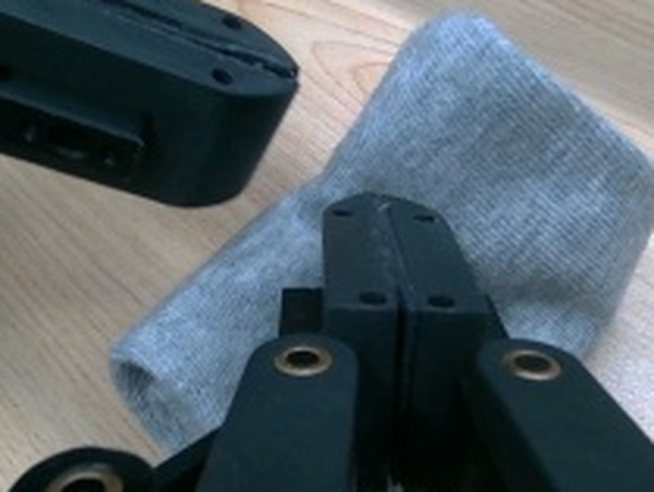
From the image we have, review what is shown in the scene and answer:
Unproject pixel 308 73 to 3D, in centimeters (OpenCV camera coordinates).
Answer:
(-0.5, -4.4, 17.2)

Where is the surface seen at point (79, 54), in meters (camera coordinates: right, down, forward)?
(-0.033, -0.025, 0.089)

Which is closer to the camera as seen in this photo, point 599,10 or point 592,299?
point 592,299

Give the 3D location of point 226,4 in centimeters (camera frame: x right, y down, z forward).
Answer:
(-2.9, -6.9, 19.2)

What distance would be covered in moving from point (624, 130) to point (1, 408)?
0.463 ft

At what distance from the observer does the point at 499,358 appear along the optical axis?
0.072 metres

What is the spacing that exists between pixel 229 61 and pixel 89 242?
0.070 m

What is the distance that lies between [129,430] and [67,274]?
0.041 metres

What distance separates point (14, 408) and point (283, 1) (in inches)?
4.96

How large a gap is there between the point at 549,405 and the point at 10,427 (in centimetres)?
10.5

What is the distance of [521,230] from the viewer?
95 mm

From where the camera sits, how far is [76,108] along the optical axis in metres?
0.092

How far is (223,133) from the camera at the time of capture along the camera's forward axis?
0.097m

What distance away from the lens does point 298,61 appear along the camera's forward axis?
175 millimetres

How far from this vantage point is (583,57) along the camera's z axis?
0.162m

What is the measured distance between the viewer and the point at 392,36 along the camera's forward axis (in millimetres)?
175

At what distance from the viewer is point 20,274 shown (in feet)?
0.487

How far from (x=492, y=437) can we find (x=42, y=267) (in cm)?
11.4

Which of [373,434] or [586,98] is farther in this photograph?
[586,98]

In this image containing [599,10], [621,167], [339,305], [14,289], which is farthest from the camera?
[599,10]

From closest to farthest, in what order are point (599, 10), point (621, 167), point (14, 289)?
1. point (621, 167)
2. point (14, 289)
3. point (599, 10)

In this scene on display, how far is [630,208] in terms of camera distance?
9.8cm

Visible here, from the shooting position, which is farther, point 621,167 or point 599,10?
point 599,10
